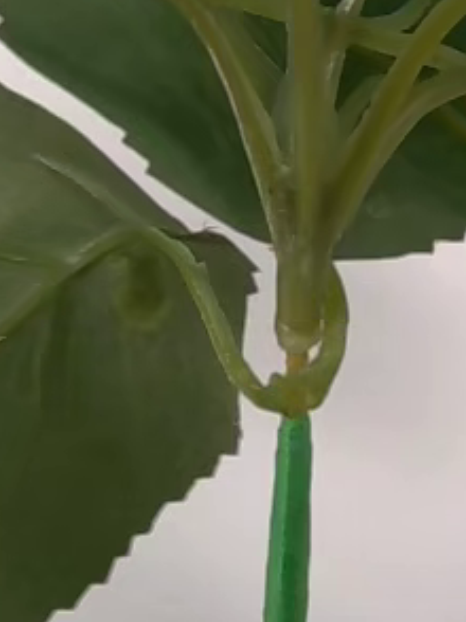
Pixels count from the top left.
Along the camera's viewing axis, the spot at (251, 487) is thirteen inches out.
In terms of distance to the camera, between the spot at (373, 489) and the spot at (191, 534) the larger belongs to the spot at (191, 534).
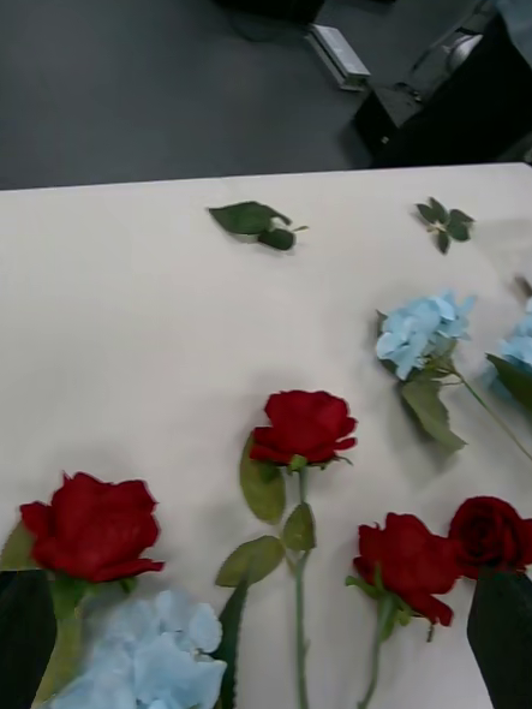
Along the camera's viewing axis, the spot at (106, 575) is eleven inches out.
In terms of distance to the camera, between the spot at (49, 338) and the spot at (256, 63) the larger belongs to the spot at (256, 63).
